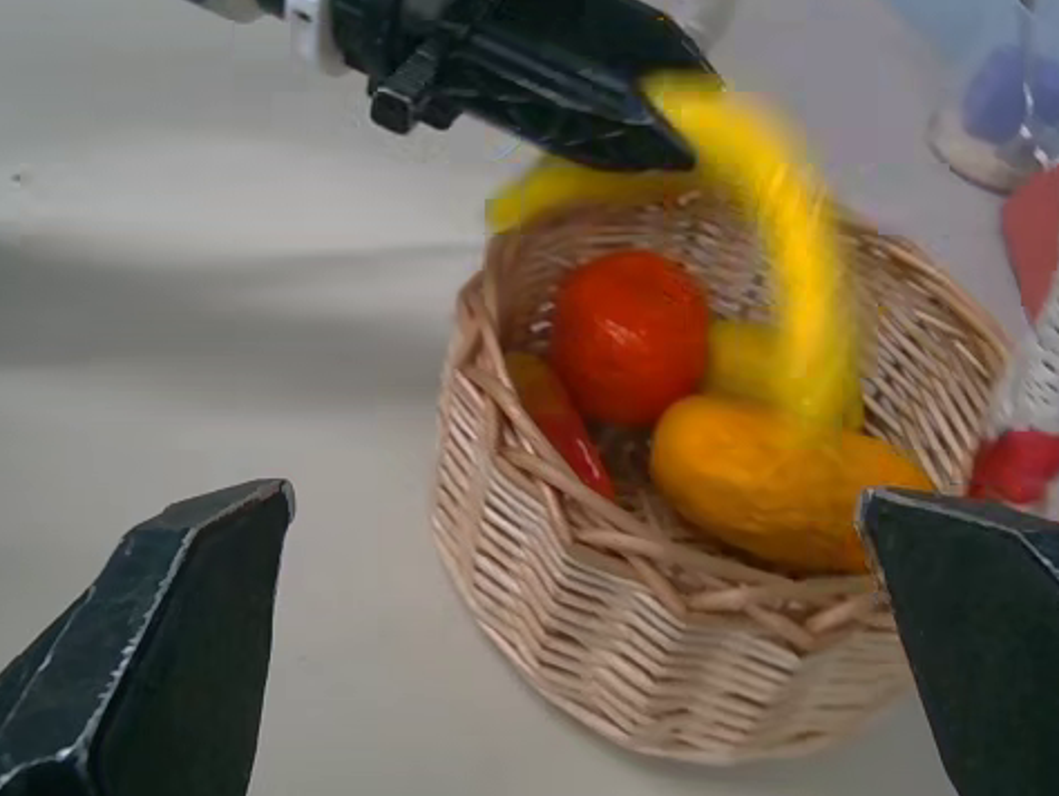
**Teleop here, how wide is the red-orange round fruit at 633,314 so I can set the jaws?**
2.4 inches

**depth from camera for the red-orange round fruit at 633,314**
13.0 inches

